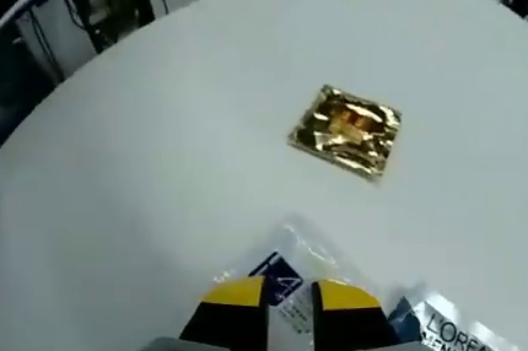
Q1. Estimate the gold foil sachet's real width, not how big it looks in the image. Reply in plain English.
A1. I'd estimate 6cm.

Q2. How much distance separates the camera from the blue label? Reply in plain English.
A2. The blue label sits about 13cm away.

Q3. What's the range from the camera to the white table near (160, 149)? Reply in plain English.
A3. Its depth is about 17cm.

